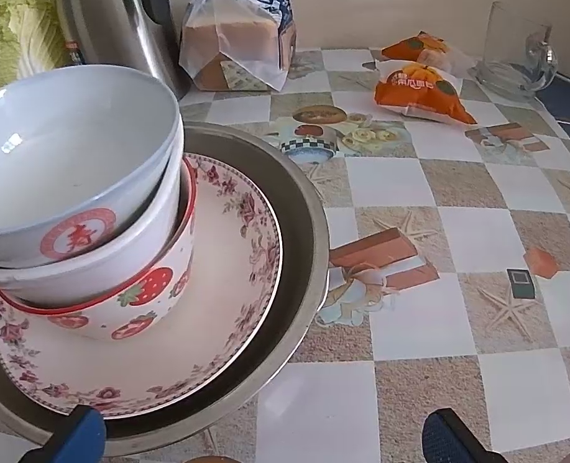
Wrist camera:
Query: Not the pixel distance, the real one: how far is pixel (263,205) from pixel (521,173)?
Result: About 25.9 centimeters
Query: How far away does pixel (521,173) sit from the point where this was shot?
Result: About 31.3 centimeters
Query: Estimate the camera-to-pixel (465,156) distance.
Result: About 32.9 centimeters
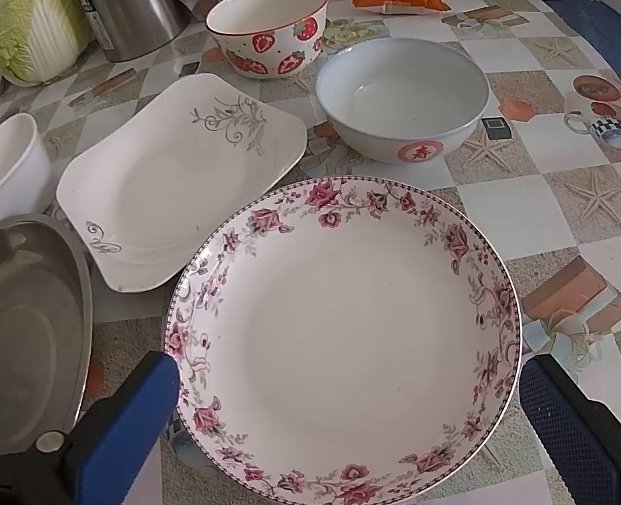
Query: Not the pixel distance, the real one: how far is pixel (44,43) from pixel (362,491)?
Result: About 57.7 centimeters
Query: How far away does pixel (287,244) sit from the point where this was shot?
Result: About 24.9 centimeters
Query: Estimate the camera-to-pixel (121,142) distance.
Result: About 31.6 centimeters
